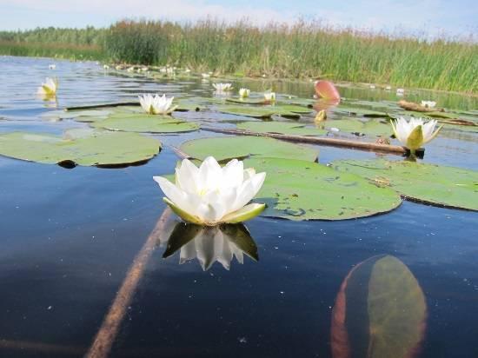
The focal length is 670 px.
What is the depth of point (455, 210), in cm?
83.7
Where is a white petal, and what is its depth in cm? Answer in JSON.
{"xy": [180, 196], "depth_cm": 67.9}
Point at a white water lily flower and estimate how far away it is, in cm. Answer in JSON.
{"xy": [213, 192], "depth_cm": 66.1}
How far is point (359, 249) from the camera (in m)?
0.689
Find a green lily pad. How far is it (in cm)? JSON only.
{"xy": [317, 192], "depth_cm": 83.3}
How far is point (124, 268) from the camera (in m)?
0.618
